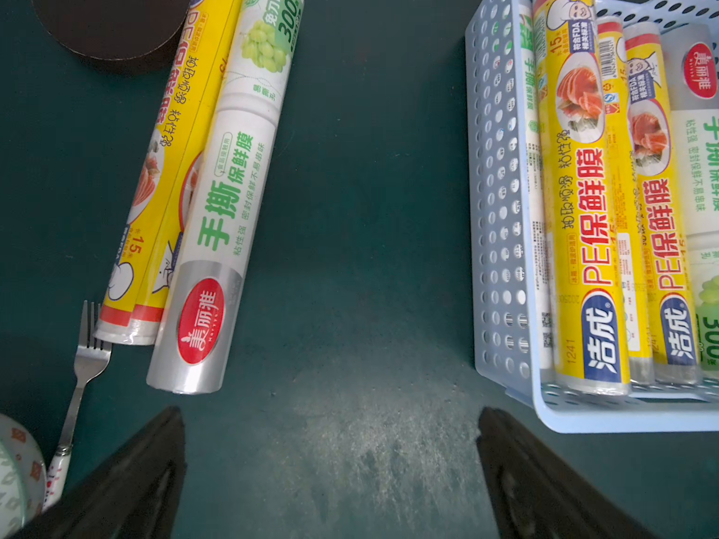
[request] Which way must the fork located at x=92, y=352 move to reach the basket located at x=498, y=210, left or right?
[reply] right
[request] which way does the fork located at x=92, y=352 move in the image to get to the basket located at x=498, y=210, up or down?
[reply] up
